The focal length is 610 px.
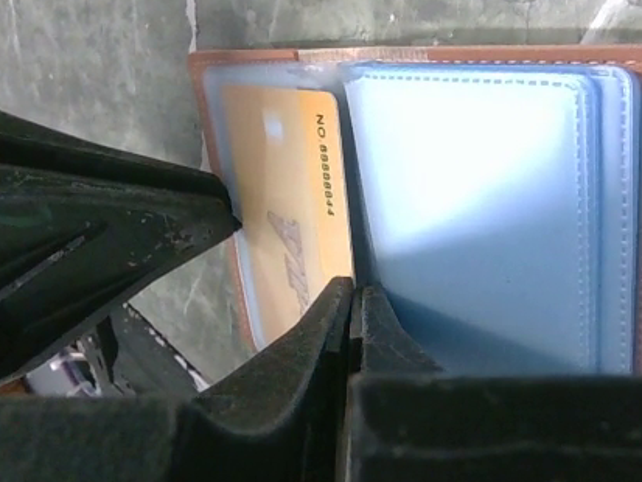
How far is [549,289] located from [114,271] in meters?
0.128

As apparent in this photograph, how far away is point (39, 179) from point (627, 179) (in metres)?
0.142

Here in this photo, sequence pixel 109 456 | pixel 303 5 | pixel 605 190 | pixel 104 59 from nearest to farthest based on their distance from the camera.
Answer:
pixel 109 456 → pixel 605 190 → pixel 303 5 → pixel 104 59

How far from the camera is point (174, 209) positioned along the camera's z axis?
0.178 m

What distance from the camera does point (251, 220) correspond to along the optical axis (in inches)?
7.36

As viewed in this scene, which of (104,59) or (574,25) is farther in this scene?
(104,59)

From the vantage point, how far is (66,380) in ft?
1.555

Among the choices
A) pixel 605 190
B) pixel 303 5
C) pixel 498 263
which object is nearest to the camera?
pixel 605 190

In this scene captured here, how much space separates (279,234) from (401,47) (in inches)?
2.64

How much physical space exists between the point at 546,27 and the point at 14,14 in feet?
1.017

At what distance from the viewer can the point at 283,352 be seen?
0.324 ft

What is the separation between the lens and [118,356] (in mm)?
394

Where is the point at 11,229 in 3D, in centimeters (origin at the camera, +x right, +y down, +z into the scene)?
(-8.1, -0.3, 16.8)

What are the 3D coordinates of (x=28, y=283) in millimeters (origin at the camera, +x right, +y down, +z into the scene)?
(-80, 12, 177)

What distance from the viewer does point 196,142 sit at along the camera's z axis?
0.217m

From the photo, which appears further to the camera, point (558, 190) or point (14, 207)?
point (14, 207)

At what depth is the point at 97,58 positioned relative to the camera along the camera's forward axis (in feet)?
0.853

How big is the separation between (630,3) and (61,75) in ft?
0.912

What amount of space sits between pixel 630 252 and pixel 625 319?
1.2 cm

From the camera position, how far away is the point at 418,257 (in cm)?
13.1

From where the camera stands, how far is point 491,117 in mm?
102

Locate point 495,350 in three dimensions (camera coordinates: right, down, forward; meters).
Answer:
(0.035, 0.022, 0.122)

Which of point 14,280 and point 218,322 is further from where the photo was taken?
point 218,322
